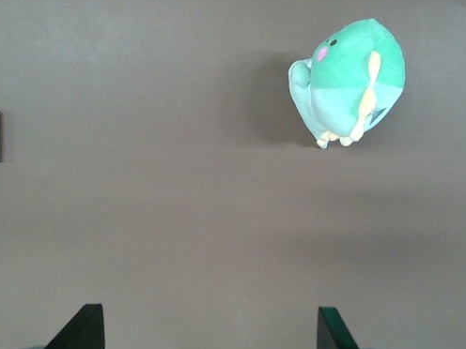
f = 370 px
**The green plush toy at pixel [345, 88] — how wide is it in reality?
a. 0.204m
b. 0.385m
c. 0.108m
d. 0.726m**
c.

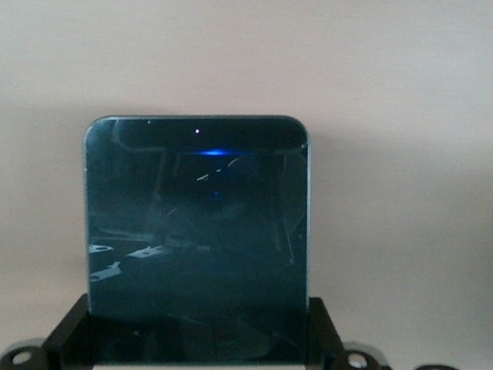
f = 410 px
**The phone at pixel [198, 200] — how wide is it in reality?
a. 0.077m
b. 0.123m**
a.

